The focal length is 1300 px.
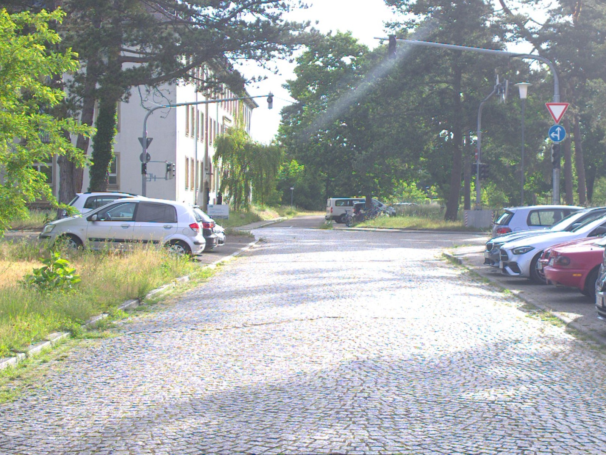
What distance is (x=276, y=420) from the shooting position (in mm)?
9016

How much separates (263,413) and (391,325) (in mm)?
6632

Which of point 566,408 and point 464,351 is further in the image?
point 464,351

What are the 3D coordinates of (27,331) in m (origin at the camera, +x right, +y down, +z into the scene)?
(-2.80, 1.05, 13.24)

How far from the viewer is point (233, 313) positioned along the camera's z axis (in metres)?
17.7

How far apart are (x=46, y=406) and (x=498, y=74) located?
62.1 meters

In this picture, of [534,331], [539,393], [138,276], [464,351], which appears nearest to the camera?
[539,393]

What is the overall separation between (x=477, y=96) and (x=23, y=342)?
206 ft

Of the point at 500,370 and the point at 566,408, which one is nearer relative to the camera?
the point at 566,408

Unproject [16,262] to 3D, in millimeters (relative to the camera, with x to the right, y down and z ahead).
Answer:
(-5820, 708, 26437)

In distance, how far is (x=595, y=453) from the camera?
8.11m

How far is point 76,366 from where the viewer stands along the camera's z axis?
1251 centimetres

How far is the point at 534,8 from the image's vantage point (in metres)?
74.9

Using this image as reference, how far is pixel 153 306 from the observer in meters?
19.3

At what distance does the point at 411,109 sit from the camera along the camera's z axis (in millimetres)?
74327

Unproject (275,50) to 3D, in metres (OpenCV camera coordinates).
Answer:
(-1.11, -7.05, 52.03)

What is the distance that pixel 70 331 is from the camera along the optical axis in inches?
576

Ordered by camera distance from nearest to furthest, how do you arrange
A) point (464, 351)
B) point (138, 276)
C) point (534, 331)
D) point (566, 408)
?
point (566, 408)
point (464, 351)
point (534, 331)
point (138, 276)

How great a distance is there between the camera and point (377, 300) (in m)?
19.7

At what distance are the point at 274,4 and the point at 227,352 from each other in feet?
135

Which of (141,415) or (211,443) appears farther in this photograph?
(141,415)

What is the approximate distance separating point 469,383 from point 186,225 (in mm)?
19035

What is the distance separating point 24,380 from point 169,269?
38.3 feet
